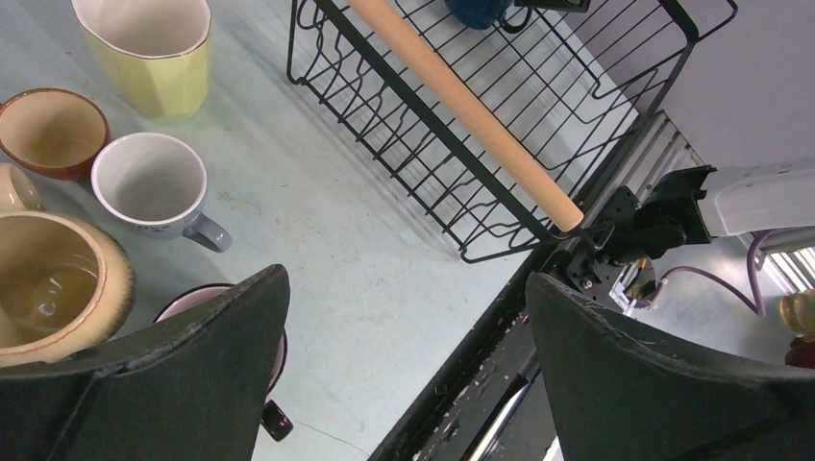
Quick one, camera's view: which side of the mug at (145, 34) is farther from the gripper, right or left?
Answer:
left
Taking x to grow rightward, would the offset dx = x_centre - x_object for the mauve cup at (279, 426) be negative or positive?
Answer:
positive
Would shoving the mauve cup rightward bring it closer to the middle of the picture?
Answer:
yes
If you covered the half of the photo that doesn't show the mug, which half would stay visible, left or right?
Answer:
left
